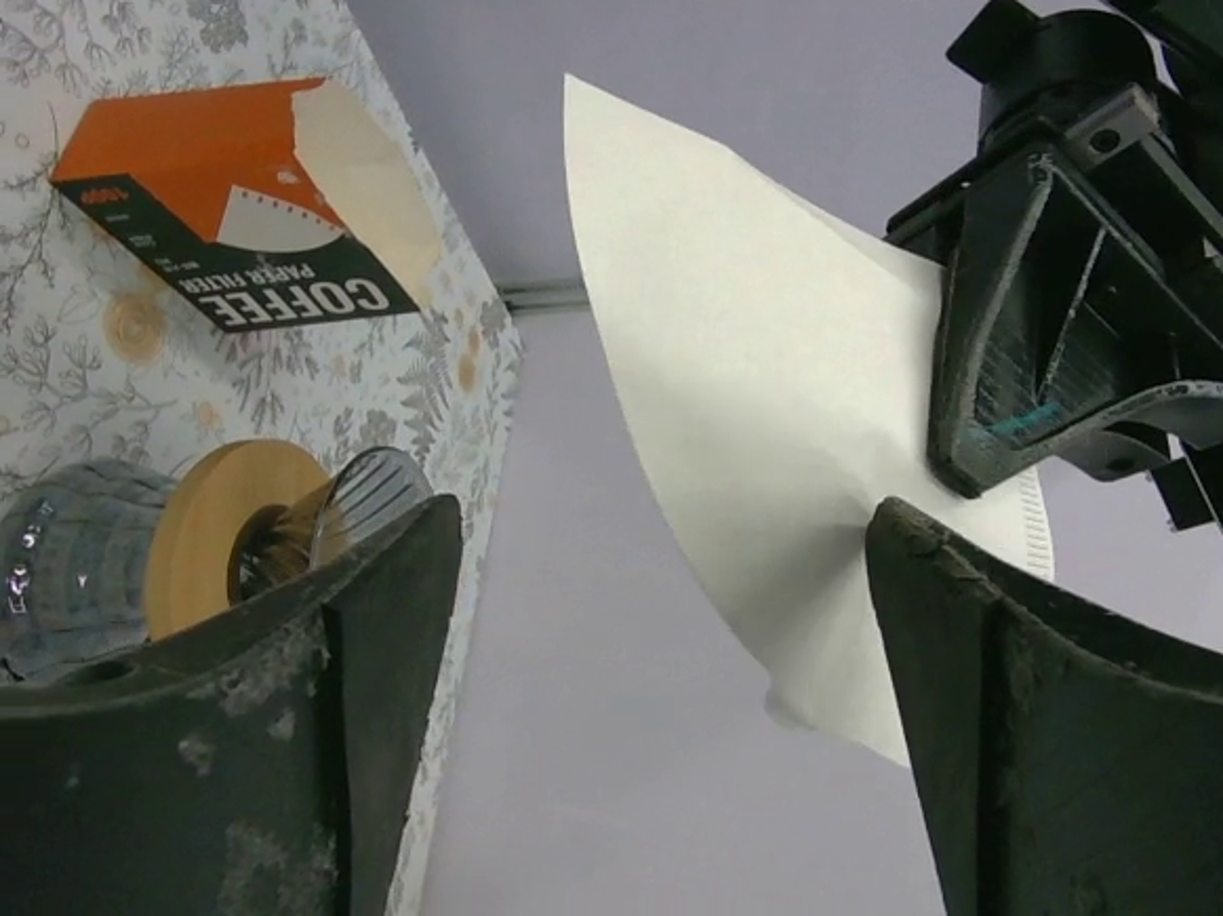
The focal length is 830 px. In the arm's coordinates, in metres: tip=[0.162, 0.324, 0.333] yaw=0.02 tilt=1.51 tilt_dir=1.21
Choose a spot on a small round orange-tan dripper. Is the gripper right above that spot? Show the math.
Small round orange-tan dripper: pixel (209, 538)
Spot straight below the gripper: (658, 510)
Gap right in the picture ≈ 0.147 m (measured in the arm's xy plane; from this camera angle, the point appears left of the landing spot)
Gap up in the picture ≈ 0.022 m (measured in the arm's xy plane; from this camera angle, the point appears below the landing spot)
Picture right, in the arm's axes = (cos(yaw), sin(yaw)) = (cos(0.02), sin(0.02)) = (1.000, 0.020)
Picture up, in the arm's axes = (-sin(yaw), cos(yaw)) = (-0.020, 1.000)
Move = gap right * picture right + gap up * picture up = 0.147 * (1.000, 0.020) + 0.022 * (-0.020, 1.000) = (0.147, 0.025) m
Goal = tip + move = (0.162, 0.324) + (0.147, 0.025) = (0.309, 0.349) m
Distance to move = sqrt(0.147^2 + 0.025^2) = 0.149 m
Lined up (within 0.02 m)? 0.149 >= 0.02, so no
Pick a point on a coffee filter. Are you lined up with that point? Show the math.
Coffee filter: pixel (779, 411)
Spot straight below the gripper: (658, 510)
Gap right in the picture ≈ -0.013 m (measured in the arm's xy plane; from this camera angle, the point appears right of the landing spot)
Gap up in the picture ≈ 0.013 m
Picture right, in the arm's axes = (cos(yaw), sin(yaw)) = (cos(0.02), sin(0.02)) = (1.000, 0.020)
Picture up, in the arm's axes = (-sin(yaw), cos(yaw)) = (-0.020, 1.000)
Move = gap right * picture right + gap up * picture up = -0.013 * (1.000, 0.020) + 0.013 * (-0.020, 1.000) = (-0.013, 0.013) m
Goal = tip + move = (0.162, 0.324) + (-0.013, 0.013) = (0.149, 0.337) m
Distance to move = sqrt((-0.013)^2 + 0.013^2) = 0.018 m
Lined up (within 0.02 m)? 0.018 < 0.02, so yes
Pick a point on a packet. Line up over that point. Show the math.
Packet: pixel (243, 201)
Spot straight below the gripper: (658, 510)
Gap right in the picture ≈ 0.164 m (measured in the arm's xy plane; from this camera angle, the point appears left of the landing spot)
Gap up in the picture ≈ 0.186 m
Picture right, in the arm's axes = (cos(yaw), sin(yaw)) = (cos(0.02), sin(0.02)) = (1.000, 0.020)
Picture up, in the arm's axes = (-sin(yaw), cos(yaw)) = (-0.020, 1.000)
Move = gap right * picture right + gap up * picture up = 0.164 * (1.000, 0.020) + 0.186 * (-0.020, 1.000) = (0.160, 0.189) m
Goal = tip + move = (0.162, 0.324) + (0.160, 0.189) = (0.322, 0.513) m
Distance to move = sqrt(0.160^2 + 0.189^2) = 0.248 m
Already lined up (within 0.02 m)? 0.248 >= 0.02, so no
